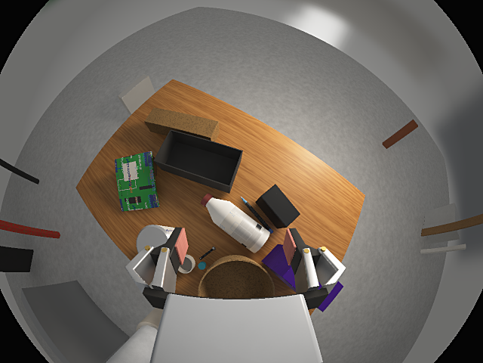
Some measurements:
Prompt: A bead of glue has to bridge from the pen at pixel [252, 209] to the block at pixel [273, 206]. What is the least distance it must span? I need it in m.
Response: 0.012 meters

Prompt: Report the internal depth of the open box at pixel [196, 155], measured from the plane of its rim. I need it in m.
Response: 0.056 meters

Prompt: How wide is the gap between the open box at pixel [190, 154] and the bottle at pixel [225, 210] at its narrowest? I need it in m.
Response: 0.021 meters

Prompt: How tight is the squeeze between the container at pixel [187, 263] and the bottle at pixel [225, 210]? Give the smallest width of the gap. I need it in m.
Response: 0.096 meters

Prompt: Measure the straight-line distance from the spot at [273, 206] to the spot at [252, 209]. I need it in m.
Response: 0.068 meters

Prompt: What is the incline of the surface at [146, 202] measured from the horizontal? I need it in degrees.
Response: 20°

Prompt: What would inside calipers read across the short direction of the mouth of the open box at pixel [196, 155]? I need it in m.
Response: 0.085 meters

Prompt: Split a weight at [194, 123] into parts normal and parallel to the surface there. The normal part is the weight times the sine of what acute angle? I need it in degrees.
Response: 90°

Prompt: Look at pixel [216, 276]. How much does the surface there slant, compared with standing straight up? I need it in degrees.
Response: 90°

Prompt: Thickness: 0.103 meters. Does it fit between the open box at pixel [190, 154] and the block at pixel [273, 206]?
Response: no

